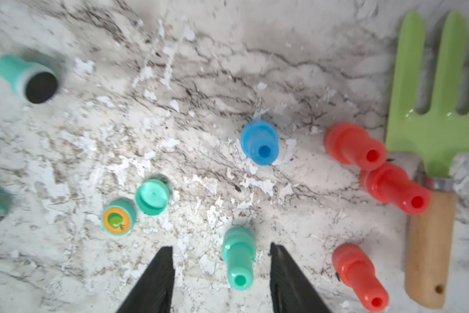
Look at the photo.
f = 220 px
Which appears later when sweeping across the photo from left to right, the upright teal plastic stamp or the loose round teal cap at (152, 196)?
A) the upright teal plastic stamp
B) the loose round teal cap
A
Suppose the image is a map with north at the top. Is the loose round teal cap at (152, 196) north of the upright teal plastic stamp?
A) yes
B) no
A
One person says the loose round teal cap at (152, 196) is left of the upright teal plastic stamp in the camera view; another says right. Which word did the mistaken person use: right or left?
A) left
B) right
B
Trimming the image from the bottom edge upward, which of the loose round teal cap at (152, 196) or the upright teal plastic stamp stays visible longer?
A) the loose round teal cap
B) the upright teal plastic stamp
A
